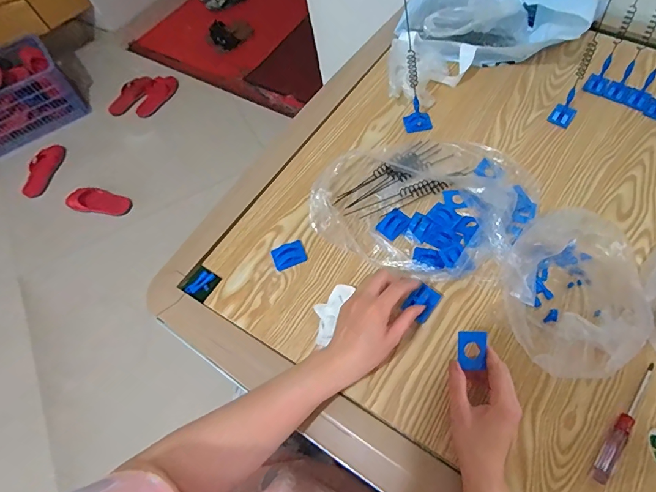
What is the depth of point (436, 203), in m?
0.54
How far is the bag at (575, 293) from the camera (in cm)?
47.5
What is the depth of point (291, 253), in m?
0.55
